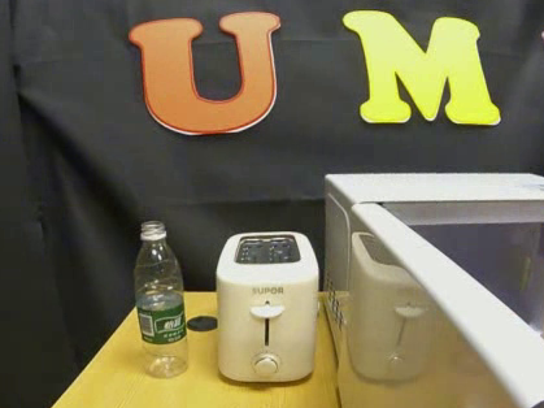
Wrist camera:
Query: Give me the range from the camera to the spot at pixel (x=17, y=231). In cm, please.
Result: 68.0 cm.
Query: Guess how far the spot at pixel (x=494, y=155) is from the lens. In cm, please.
Result: 86.8 cm.
Query: nearer the camera? the spot at pixel (x=303, y=325) or the spot at pixel (x=104, y=147)
Result: The spot at pixel (x=303, y=325).
Query: Please report the distance between the lens and the spot at pixel (x=379, y=169). In cm, please.
Result: 86.0 cm.
Query: Camera-to-spot at pixel (x=48, y=378) range? In cm, please.
Result: 72.6 cm.
Query: Checking: how far is the spot at pixel (x=3, y=374) from my camera right now? In cm, please.
Result: 62.1 cm.
